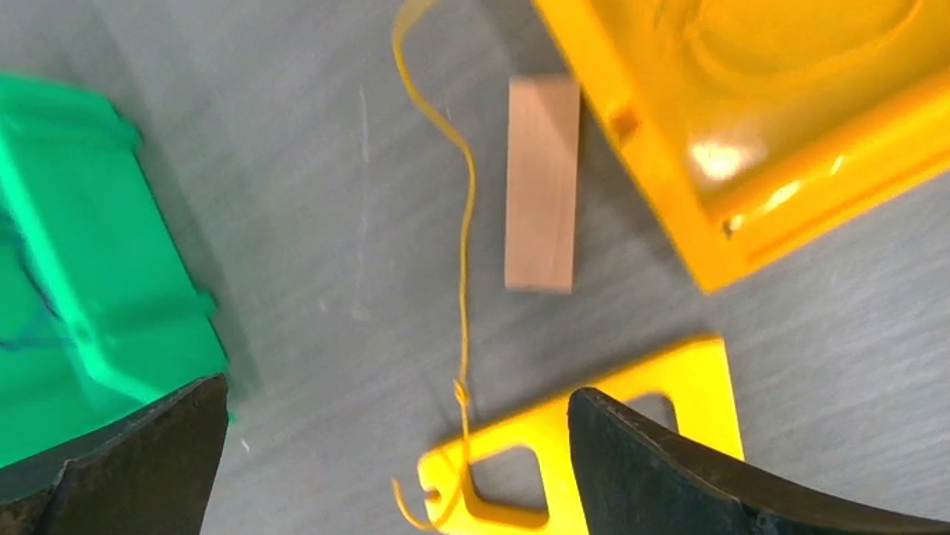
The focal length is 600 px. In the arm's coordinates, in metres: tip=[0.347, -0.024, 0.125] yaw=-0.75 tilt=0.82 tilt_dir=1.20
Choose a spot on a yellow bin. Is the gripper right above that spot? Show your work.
Yellow bin: pixel (788, 103)
Spot straight below the gripper: (494, 333)
Offset right in the picture ≈ 0.099 m
Offset up in the picture ≈ 0.084 m
Picture right, in the arm's axes = (cos(yaw), sin(yaw)) = (cos(-0.75), sin(-0.75)) = (0.732, -0.682)
Picture up, in the arm's axes = (-sin(yaw), cos(yaw)) = (0.682, 0.732)
Move = offset right × picture right + offset up × picture up = 0.099 × (0.732, -0.682) + 0.084 × (0.682, 0.732) = (0.130, -0.006) m
Goal = tip + move = (0.347, -0.024) + (0.130, -0.006) = (0.477, -0.030) m
Distance to move = √(0.130² + (-0.006)²) = 0.130 m
Lined up (within 0.02 m)? 0.130 ≥ 0.02, so no
